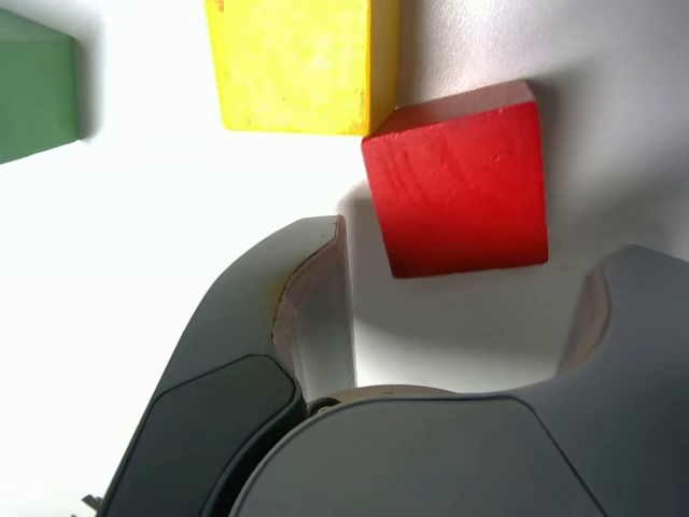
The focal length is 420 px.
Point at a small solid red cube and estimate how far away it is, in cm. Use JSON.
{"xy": [458, 185], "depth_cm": 10.3}
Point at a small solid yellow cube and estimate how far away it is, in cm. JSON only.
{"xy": [295, 64], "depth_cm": 10.0}
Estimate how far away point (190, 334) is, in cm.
8.1
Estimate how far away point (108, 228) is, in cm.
19.4
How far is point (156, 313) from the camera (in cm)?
21.3
